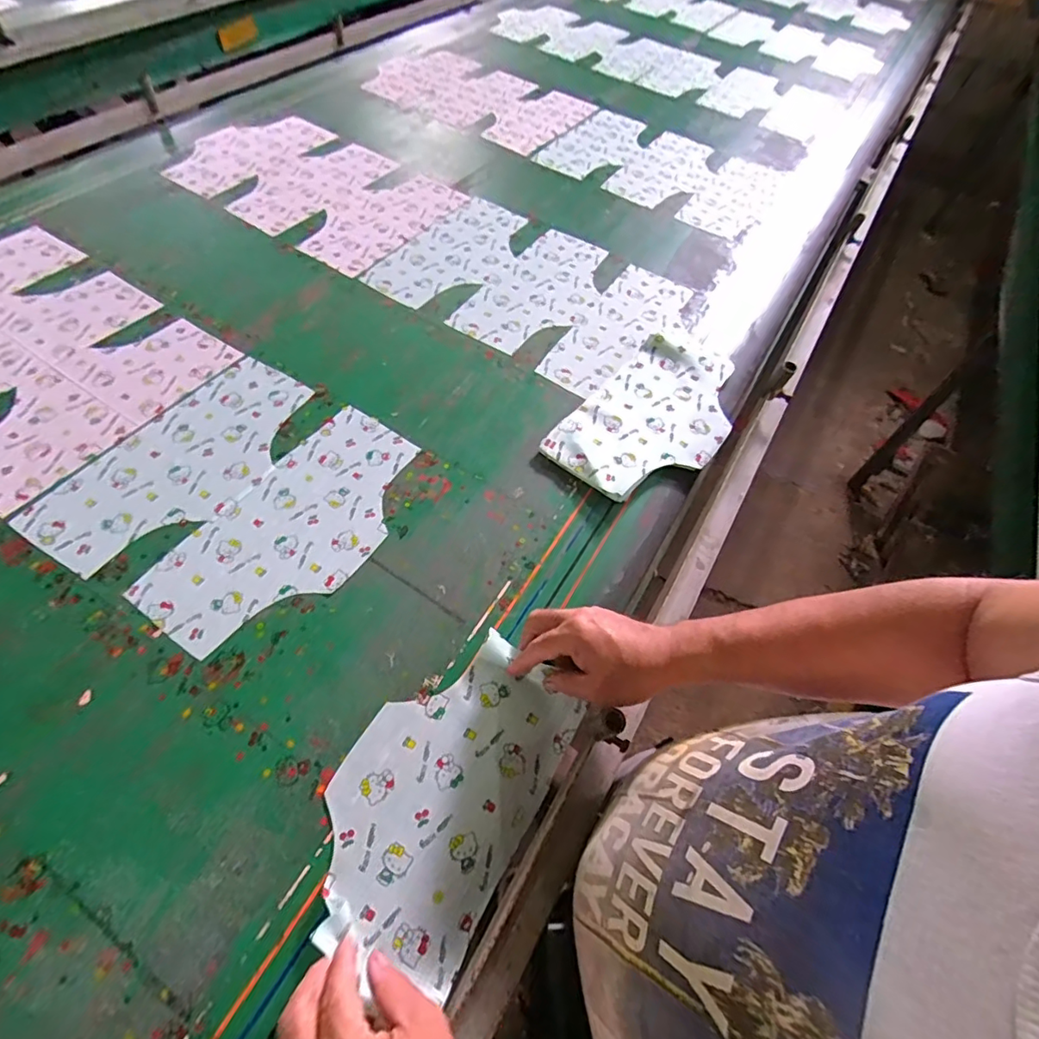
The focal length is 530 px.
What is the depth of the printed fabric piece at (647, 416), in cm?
71.7
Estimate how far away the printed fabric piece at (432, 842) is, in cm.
47.7
